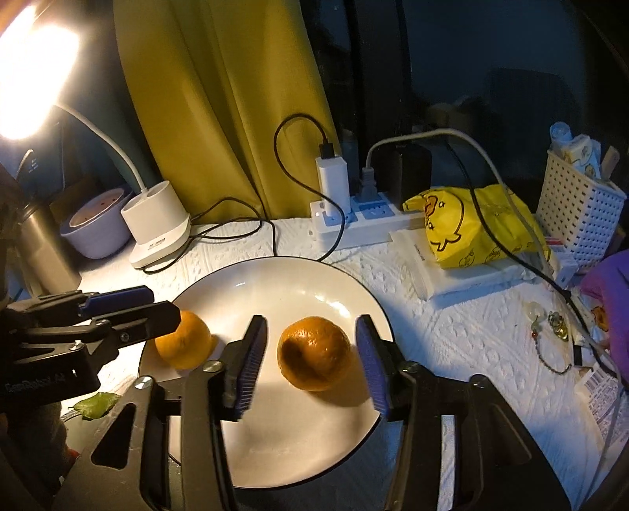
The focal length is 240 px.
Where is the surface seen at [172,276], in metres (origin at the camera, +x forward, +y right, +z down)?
(0.252, -0.164, 0.023)

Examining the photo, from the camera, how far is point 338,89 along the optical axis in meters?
0.26

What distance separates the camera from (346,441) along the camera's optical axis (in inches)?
3.77

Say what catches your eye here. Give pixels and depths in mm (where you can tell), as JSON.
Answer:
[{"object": "white plate", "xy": [275, 283], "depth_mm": 203}, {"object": "pale textured cloth", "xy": [452, 326], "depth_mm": 159}, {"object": "lamp", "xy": [35, 71]}, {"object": "darker orange", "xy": [315, 356], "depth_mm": 115}]

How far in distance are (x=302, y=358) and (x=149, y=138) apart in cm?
33.9

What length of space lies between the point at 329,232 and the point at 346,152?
12.3 cm

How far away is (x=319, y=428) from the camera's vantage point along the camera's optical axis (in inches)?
4.56

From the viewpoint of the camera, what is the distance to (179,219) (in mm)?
307

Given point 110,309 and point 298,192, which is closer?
point 110,309

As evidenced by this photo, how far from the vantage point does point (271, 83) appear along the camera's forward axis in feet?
0.65

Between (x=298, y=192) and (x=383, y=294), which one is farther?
(x=298, y=192)

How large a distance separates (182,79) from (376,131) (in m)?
0.24

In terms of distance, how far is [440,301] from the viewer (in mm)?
179

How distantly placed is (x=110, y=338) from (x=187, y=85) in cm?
24.9

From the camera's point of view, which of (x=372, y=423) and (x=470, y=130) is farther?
(x=470, y=130)

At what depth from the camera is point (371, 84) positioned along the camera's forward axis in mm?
237

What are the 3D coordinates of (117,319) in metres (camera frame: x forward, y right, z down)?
(0.088, -0.095, 0.030)

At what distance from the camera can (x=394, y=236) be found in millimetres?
236
